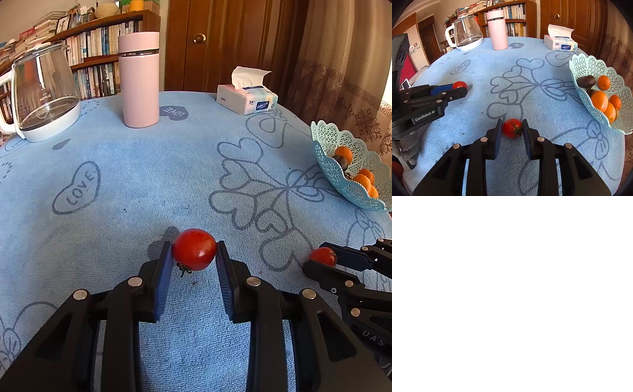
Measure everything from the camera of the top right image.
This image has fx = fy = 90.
i need the depth for point (486, 148)
Answer:
6.9 centimeters or so.
depth check: point (493, 29) vs the light blue lattice fruit basket at (586, 69), which is farther
Answer:
I think point (493, 29).
Which is farther away in this picture, point (510, 44) or point (481, 111)?
Answer:
Farther: point (510, 44)
Let me know the depth of point (510, 165).
Answer:
The camera is 9.5 centimeters from point (510, 165).
point (438, 94) further than 4.8 centimeters from cam
Reply YES or NO.
Answer:
YES
What's the 3D distance the light blue lattice fruit basket at (586, 69) to point (510, 165)?
Answer:
Around 26.5 centimeters, point to point.
For this image, determine the depth of point (456, 35).
Answer:
About 33.4 centimeters from the camera.
